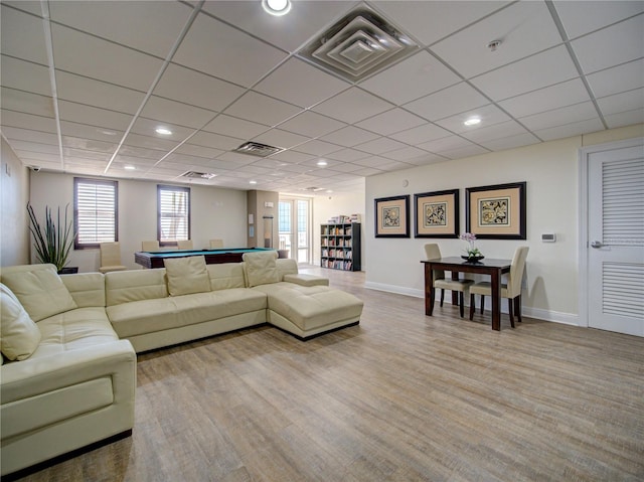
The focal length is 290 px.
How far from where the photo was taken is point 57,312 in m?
2.77

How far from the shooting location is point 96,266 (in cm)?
664

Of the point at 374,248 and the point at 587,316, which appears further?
the point at 374,248

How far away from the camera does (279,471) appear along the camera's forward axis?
5.08 feet

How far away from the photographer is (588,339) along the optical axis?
3385 millimetres

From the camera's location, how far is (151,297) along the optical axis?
3.53 m

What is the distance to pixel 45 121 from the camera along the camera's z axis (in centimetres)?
329

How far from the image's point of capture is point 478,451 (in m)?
1.69

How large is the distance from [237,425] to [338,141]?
343 centimetres

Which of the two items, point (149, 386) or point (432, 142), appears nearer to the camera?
point (149, 386)

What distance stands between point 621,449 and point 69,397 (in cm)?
314

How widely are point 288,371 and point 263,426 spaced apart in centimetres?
73

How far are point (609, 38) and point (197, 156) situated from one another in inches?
195

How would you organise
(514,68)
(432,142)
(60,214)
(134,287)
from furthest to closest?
(60,214), (432,142), (134,287), (514,68)

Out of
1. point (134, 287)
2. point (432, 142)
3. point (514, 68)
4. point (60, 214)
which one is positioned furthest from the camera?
point (60, 214)

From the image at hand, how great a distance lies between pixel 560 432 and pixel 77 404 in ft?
9.48

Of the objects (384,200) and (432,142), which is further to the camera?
(384,200)

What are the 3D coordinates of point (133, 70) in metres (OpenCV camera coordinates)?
(-1.47, -1.33, 2.28)

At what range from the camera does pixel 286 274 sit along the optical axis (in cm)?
477

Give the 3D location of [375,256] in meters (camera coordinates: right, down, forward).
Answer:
(1.18, 0.33, 6.42)

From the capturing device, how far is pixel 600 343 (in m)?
3.26

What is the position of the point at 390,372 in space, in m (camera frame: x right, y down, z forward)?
(0.61, 1.18, 2.61)

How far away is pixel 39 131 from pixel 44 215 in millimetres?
3446
